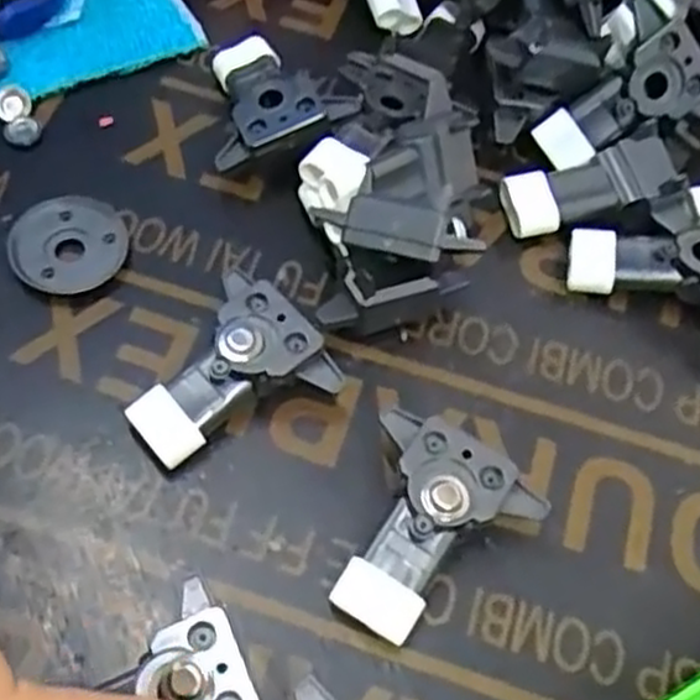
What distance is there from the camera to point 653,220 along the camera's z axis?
1.188 ft

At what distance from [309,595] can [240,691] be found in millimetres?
45

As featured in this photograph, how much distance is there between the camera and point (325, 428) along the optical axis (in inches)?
12.30

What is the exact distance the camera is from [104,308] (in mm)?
324

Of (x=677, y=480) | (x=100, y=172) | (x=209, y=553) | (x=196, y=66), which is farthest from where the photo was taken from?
(x=196, y=66)

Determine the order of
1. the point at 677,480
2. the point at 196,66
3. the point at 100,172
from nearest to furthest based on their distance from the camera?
1. the point at 677,480
2. the point at 100,172
3. the point at 196,66

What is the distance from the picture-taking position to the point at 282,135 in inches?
13.45

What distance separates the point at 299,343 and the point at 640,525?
12.9cm

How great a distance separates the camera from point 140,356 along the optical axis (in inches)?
12.39

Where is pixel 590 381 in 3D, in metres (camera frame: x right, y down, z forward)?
(0.086, 0.011, 0.335)

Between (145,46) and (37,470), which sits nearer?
(37,470)

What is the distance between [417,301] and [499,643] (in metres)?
0.12

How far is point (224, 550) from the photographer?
287mm

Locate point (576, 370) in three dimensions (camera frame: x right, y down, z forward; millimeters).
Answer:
(82, 7, 337)

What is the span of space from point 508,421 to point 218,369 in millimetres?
103

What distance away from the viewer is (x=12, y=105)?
0.36 metres

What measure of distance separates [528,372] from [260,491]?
0.353 feet

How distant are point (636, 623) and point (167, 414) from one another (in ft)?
0.53

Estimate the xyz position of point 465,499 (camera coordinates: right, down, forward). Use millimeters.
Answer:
(35, 45, 278)

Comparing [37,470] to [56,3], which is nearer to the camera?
[37,470]

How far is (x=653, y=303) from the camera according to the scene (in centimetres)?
35.6

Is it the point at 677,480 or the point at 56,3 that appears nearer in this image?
the point at 677,480

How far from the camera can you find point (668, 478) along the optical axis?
1.052 ft
